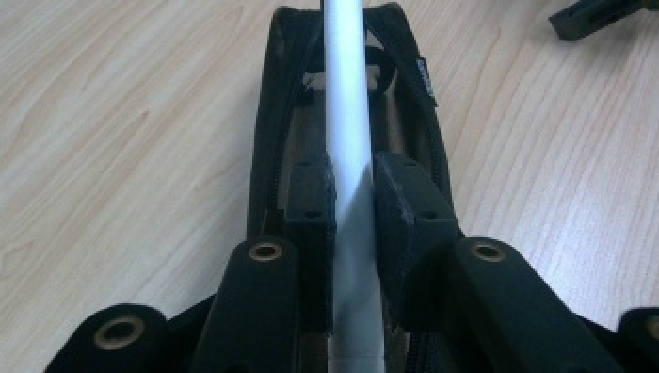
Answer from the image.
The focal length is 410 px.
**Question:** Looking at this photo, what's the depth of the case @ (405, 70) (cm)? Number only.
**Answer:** 15.8

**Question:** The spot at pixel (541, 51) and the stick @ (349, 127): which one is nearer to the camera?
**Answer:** stick @ (349, 127)

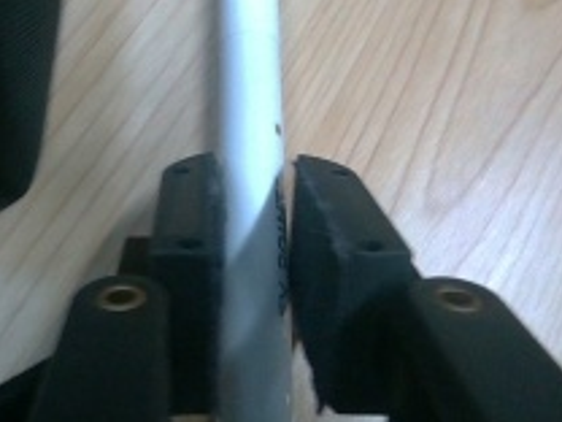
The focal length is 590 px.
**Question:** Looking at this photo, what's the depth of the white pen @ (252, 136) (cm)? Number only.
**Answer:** 9.8

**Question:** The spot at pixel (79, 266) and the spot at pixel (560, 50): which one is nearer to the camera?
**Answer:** spot at pixel (79, 266)

